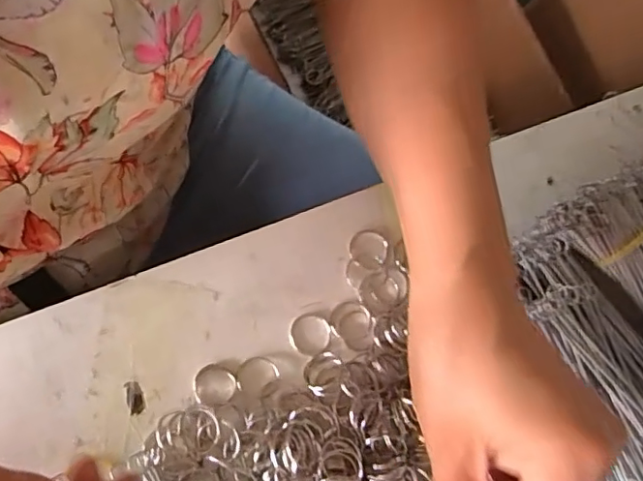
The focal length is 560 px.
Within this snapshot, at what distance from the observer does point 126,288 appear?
12.30 inches

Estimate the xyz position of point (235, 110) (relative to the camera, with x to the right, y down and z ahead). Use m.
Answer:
(-0.068, -0.099, 0.436)

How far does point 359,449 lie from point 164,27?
0.233 meters

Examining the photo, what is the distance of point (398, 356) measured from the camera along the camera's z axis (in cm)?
33.5

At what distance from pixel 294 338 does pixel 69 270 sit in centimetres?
14.6

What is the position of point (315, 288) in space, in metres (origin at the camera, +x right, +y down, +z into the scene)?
(-0.005, 0.030, 0.341)

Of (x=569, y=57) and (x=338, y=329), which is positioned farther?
(x=569, y=57)

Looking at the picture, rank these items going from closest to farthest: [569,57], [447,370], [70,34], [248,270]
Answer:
[70,34], [447,370], [248,270], [569,57]

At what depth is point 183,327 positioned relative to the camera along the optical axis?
318mm

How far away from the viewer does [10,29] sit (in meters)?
0.170

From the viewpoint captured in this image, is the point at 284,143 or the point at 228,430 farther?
the point at 284,143

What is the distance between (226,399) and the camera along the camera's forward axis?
12.20 inches

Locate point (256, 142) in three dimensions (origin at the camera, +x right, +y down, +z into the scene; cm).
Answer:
(-5.1, -7.3, 42.9)

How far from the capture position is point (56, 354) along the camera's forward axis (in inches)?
11.66

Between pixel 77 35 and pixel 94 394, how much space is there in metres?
0.197

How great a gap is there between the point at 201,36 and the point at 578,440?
205 mm

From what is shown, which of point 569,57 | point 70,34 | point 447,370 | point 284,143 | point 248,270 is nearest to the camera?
point 70,34

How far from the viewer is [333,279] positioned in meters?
0.346

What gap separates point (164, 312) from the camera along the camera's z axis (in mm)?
316

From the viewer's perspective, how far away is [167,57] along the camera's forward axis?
0.223 m

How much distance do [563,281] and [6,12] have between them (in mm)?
310

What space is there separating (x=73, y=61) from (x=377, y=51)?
0.158 m

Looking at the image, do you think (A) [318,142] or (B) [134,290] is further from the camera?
(A) [318,142]
